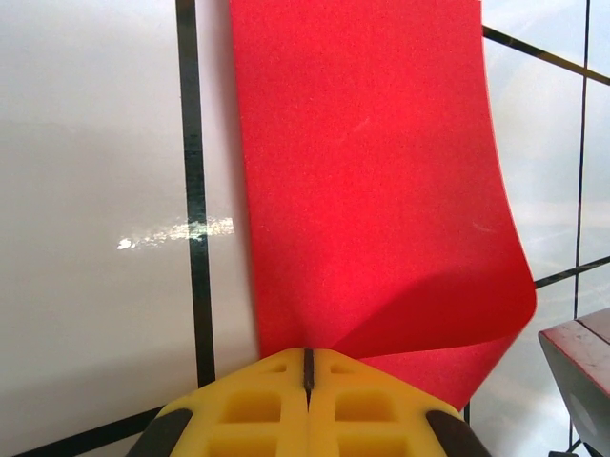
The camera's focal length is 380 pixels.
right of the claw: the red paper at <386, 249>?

Yes.

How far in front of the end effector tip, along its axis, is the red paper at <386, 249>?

About 29 mm.

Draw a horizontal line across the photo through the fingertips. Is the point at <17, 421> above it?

No.

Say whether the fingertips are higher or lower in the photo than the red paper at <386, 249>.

Lower.

